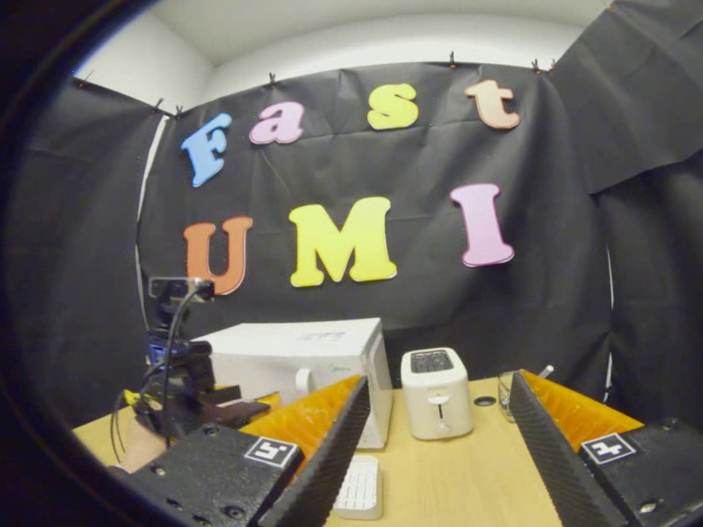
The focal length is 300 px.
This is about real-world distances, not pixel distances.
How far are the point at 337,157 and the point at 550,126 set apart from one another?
0.797 meters

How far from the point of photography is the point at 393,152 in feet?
2.990

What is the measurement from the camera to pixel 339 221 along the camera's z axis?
3.078 feet

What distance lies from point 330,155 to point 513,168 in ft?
2.053

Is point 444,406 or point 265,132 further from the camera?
point 265,132

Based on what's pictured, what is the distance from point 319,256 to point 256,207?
1.083ft

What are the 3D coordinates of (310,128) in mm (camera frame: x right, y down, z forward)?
(-188, -575, 991)

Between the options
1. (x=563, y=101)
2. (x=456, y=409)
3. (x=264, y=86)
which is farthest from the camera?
(x=264, y=86)

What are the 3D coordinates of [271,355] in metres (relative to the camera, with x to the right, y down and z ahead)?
(-0.148, 0.178, 0.473)

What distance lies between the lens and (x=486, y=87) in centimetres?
84.5

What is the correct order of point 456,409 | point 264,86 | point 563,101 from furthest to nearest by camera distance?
point 264,86 → point 563,101 → point 456,409

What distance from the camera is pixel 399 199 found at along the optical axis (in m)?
0.898

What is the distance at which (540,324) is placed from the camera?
28.21 inches

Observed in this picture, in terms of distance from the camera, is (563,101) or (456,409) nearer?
(456,409)

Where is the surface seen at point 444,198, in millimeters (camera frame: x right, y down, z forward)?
(284, -236, 853)

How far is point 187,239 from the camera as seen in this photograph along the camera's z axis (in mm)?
1015

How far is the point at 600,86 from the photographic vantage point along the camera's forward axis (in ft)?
1.644

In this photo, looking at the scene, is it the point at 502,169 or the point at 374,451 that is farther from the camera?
the point at 502,169

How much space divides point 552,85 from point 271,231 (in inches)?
51.52

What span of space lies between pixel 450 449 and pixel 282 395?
0.324 m

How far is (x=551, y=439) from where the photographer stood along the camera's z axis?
6.5cm

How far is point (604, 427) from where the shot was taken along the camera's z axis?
5.7 centimetres

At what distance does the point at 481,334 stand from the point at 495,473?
52.6 cm
